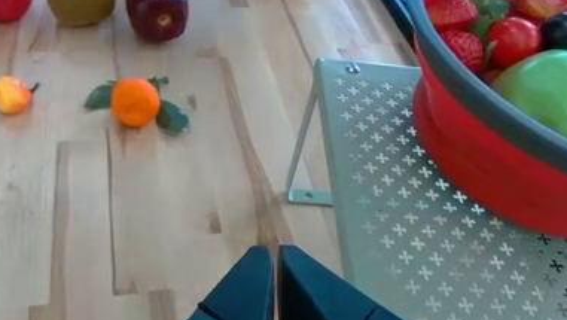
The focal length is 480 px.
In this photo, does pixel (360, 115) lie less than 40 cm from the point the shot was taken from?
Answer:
yes
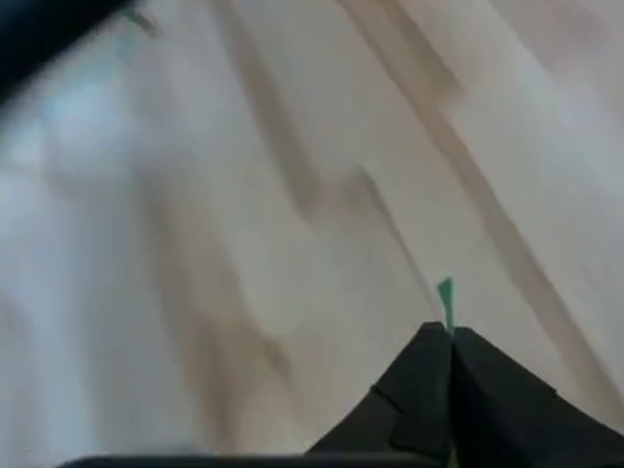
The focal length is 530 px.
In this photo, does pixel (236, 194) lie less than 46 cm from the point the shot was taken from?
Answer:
yes
